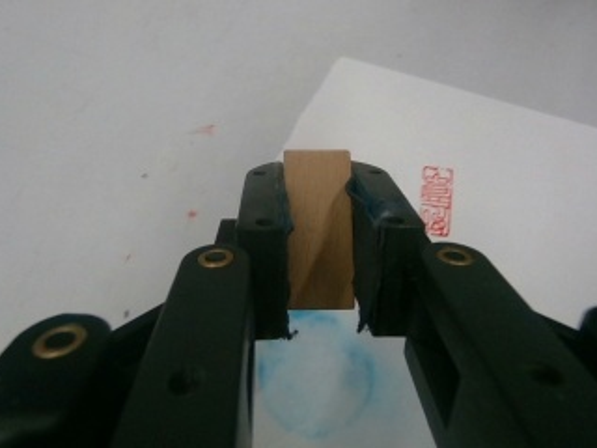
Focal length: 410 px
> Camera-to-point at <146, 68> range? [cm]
about 21.0 cm
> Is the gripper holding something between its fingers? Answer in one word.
Yes
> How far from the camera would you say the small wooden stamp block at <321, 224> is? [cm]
about 10.0 cm
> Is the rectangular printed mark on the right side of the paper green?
No, it's red
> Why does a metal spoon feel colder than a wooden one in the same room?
Metal conducts heat away from your hand faster than wood does.
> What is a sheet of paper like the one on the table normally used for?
Writing, drawing or printing on
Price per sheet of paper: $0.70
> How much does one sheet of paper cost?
$0.70
